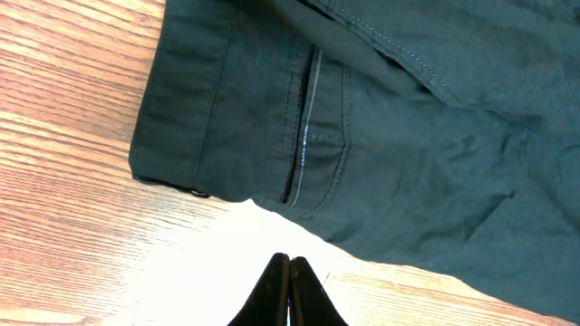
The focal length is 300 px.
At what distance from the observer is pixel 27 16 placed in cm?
18.1

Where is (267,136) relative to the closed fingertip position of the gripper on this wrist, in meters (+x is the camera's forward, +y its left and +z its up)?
(0.120, 0.016, 0.054)

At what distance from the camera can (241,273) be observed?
255 millimetres

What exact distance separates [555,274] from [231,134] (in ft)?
1.07

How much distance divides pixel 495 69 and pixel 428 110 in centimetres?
4.9

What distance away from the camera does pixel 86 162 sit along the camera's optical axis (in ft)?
0.69

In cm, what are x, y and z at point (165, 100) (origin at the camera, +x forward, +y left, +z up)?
(20.0, 8.6, 4.3)

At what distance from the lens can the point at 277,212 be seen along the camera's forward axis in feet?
0.77

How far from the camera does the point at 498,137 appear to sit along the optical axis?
0.784 ft

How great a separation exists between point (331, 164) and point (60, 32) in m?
0.20

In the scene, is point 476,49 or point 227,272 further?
point 227,272

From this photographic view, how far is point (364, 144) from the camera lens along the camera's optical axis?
22.7 cm

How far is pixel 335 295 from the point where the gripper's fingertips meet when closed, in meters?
0.20

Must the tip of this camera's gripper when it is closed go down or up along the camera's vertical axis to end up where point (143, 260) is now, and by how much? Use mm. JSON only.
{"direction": "down", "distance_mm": 46}

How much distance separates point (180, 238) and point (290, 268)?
0.590 ft

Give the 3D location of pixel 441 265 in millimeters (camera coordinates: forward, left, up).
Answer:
(263, -136, -92)

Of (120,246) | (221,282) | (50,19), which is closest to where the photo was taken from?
(50,19)

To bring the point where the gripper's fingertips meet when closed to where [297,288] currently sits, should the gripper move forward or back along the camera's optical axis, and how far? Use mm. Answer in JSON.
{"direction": "back", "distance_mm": 26}

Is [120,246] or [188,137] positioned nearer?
[188,137]

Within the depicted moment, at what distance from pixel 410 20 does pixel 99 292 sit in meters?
0.32

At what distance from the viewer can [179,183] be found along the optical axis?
0.703 feet

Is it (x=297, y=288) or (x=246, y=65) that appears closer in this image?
(x=297, y=288)

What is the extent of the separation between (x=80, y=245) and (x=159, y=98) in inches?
5.41

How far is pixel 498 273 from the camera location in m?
0.27

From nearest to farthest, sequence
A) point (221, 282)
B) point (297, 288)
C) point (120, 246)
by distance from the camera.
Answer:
1. point (297, 288)
2. point (120, 246)
3. point (221, 282)

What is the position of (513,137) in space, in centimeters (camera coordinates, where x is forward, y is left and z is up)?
(24.1, -18.4, 2.2)

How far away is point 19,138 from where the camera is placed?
201 mm
